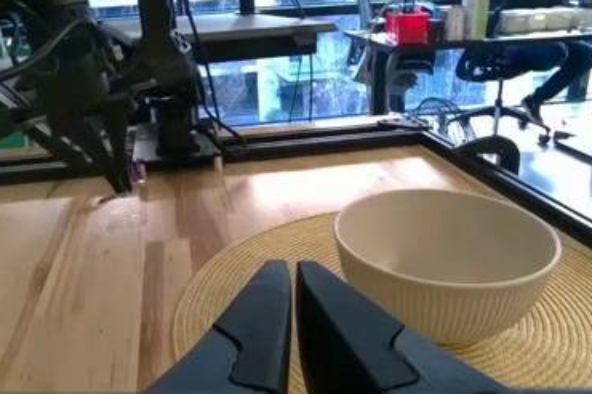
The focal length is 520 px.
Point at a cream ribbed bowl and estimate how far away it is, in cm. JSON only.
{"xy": [448, 263], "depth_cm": 42.0}
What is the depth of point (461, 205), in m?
0.41
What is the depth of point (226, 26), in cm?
116.9
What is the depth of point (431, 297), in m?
0.31
